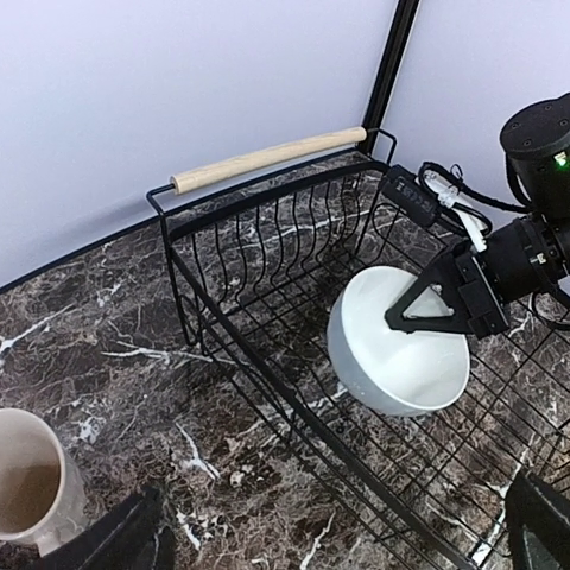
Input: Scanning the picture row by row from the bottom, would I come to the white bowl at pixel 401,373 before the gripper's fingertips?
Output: No.
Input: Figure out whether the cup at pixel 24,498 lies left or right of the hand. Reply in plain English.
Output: The side of the gripper that the cup at pixel 24,498 is on is the left.
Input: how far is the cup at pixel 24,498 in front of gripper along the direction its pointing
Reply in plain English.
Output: The approach depth from the fingertips to the cup at pixel 24,498 is about 84 millimetres.
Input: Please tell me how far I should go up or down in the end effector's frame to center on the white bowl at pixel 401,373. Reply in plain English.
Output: In gripper coordinates, the vertical correction needed to align with the white bowl at pixel 401,373 is 111 millimetres down.
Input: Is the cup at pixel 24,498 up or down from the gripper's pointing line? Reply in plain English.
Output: In gripper coordinates, pointing straight at the cup at pixel 24,498 requires the gripper to move down.
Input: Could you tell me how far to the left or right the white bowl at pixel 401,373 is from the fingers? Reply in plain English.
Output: The left/right gap between the gripper fingers and the white bowl measures 54 millimetres right.
